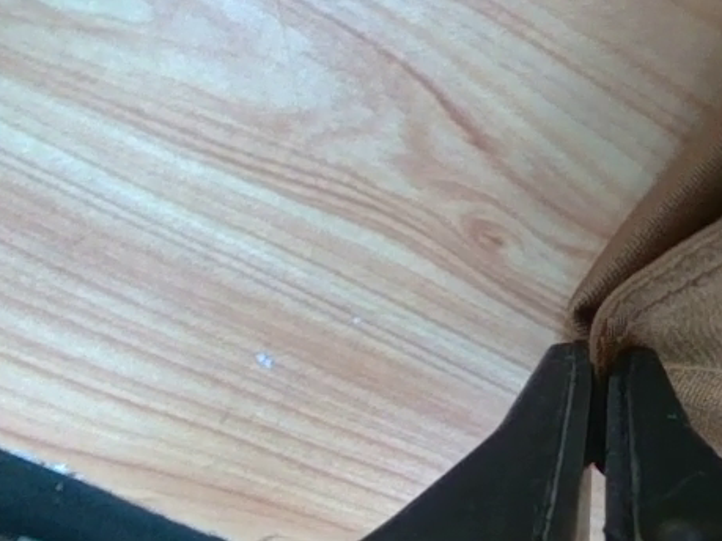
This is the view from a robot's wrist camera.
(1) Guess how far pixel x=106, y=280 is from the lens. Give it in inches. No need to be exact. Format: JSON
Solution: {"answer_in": 6}
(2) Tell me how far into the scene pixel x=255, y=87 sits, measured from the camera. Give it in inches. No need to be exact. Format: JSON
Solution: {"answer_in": 6}
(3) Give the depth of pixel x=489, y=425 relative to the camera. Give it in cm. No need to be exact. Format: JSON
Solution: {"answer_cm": 16}
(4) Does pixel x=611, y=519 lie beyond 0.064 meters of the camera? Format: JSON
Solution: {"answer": true}
